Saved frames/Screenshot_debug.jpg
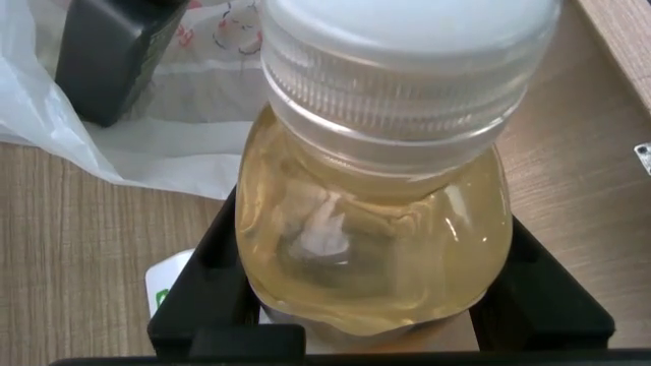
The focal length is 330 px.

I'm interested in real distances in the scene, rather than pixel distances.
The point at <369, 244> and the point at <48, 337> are 0.184 m apart.
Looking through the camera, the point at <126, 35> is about 0.157 m away.
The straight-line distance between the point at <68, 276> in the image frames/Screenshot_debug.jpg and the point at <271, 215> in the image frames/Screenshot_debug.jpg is 0.169 m.
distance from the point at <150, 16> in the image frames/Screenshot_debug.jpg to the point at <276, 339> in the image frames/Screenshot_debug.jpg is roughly 0.163 m
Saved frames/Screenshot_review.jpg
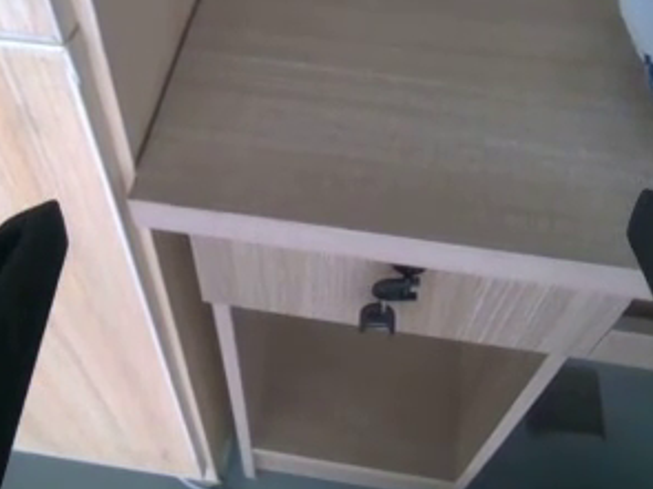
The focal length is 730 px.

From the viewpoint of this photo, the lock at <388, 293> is 0.472 m away.
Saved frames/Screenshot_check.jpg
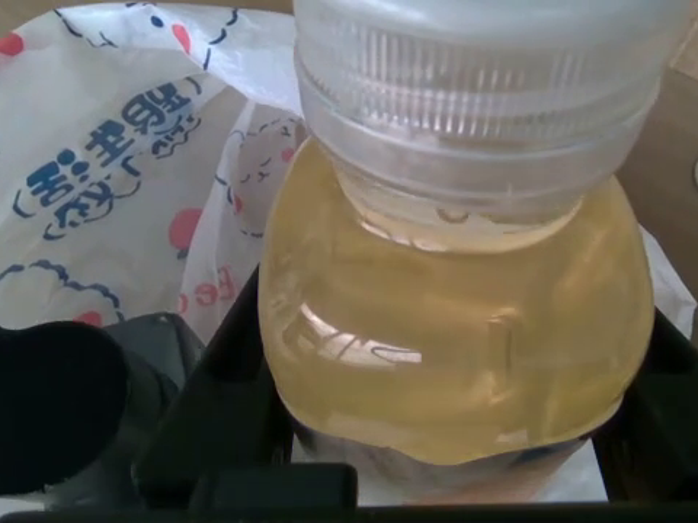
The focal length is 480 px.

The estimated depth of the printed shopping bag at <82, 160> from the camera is 0.252 m.
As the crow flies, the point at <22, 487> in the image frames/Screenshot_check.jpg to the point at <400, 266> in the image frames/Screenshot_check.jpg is 0.073 m.
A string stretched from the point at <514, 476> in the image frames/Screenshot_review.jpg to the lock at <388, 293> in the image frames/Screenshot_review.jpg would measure 0.717 m.
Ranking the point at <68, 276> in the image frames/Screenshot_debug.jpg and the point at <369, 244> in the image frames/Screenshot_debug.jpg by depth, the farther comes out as the point at <68, 276> in the image frames/Screenshot_debug.jpg.
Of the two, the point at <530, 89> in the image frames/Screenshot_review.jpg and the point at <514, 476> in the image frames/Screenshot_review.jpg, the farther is the point at <514, 476> in the image frames/Screenshot_review.jpg.
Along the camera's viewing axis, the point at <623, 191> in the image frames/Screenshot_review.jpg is 0.459 m out.
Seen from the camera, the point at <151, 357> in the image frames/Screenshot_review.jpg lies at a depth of 0.645 m.
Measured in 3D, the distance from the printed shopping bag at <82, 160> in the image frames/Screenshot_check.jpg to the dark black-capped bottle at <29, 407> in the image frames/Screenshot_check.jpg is 0.197 m.
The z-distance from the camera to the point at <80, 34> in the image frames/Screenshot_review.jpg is 0.355 m.
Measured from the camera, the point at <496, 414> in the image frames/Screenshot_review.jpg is 0.754 m away.
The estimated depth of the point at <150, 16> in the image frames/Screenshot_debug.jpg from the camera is 0.158 m.
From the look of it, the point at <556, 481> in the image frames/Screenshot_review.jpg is 1.076 m from the camera.
